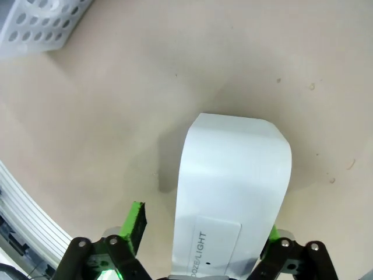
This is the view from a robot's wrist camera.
Question: Determine whether the white rectangular box at <233, 198> is positioned farther from the camera than pixel <178, 8>.
A) No B) Yes
Answer: A)

Question: in the picture how much farther away pixel <360, 205> is than pixel <353, 63>
A) 65 millimetres B) 286 millimetres C) 31 millimetres D) 136 millimetres
Answer: C)

Question: At what distance from the camera does pixel <217, 74> appear?
A) 21 millimetres B) 125 millimetres C) 38 millimetres D) 69 millimetres
Answer: B)

Question: dist the white rectangular box at <233, 198> to pixel <124, 57>?
A) 52 millimetres B) 113 millimetres C) 11 millimetres D) 24 millimetres
Answer: B)

Question: What's the z-distance of pixel <244, 62> from the camera?
A) 59 millimetres B) 119 millimetres
Answer: B)

Question: Could you check if pixel <124, 57> is closer to the camera than 54 millimetres?
A) Yes B) No
Answer: B)

